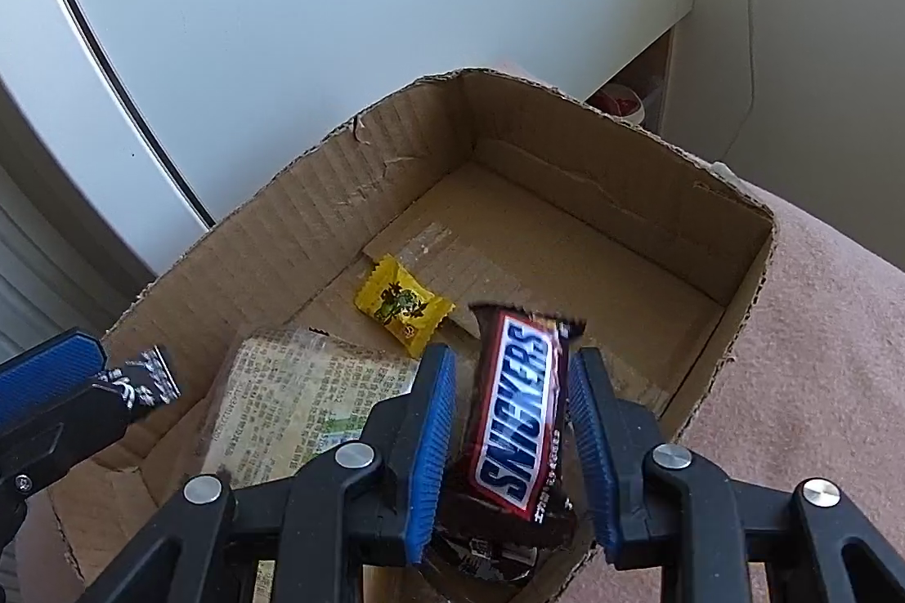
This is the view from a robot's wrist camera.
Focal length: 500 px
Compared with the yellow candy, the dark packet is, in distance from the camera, closer.
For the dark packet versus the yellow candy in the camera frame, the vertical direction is down.
